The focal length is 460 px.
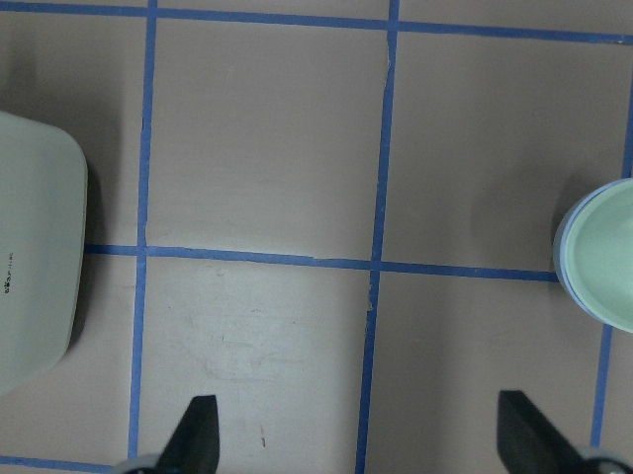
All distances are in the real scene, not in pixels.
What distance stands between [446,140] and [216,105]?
229mm

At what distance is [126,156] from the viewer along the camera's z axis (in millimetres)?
462

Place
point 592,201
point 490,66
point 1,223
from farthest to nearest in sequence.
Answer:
point 490,66, point 592,201, point 1,223

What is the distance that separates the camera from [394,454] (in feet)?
1.610

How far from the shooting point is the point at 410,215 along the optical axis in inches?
18.22

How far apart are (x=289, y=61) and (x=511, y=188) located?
0.251 m

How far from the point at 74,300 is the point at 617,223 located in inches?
21.05

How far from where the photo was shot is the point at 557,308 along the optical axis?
470 millimetres

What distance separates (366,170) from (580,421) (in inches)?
13.59

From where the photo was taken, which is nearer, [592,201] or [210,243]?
[592,201]

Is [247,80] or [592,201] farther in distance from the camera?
[247,80]

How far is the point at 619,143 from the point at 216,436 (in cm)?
47.4

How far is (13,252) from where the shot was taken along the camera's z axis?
1.186 feet

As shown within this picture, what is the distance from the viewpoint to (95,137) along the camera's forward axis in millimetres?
461

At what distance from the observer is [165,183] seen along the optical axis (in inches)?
18.28

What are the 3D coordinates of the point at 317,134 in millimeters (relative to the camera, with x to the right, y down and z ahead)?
(-7, -99, 455)

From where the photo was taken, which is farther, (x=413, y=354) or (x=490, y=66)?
(x=413, y=354)

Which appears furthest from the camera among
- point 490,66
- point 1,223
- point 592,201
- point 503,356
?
point 503,356

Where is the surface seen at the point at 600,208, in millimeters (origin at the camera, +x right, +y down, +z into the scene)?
(261, -25, 437)

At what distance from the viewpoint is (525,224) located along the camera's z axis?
46.2 cm

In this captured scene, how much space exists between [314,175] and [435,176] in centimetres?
12.0

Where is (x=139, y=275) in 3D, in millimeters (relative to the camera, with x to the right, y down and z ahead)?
(-190, 41, 475)

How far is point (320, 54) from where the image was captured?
0.446 m
